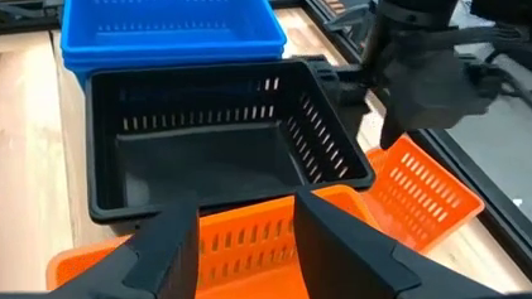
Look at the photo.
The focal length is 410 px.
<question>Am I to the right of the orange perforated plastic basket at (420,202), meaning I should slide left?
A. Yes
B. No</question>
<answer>B. No</answer>
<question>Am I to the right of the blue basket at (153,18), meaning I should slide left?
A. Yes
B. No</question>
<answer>A. Yes</answer>
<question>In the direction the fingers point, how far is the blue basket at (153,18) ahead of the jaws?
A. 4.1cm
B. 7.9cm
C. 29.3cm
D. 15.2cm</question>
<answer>C. 29.3cm</answer>
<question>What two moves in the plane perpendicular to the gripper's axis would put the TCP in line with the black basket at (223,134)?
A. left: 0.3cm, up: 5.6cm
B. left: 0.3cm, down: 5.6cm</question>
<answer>B. left: 0.3cm, down: 5.6cm</answer>
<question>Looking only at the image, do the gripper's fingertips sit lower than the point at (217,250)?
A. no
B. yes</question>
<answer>A. no</answer>
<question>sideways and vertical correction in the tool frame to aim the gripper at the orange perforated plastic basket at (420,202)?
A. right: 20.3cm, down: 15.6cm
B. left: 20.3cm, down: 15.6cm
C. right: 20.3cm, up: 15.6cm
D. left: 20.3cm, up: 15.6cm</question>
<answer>A. right: 20.3cm, down: 15.6cm</answer>
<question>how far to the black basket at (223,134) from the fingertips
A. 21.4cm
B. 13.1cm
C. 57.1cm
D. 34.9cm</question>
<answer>A. 21.4cm</answer>
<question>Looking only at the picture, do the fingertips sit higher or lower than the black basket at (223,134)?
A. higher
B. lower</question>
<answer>B. lower</answer>
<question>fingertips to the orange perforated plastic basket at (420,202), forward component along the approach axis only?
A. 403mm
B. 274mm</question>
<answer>B. 274mm</answer>
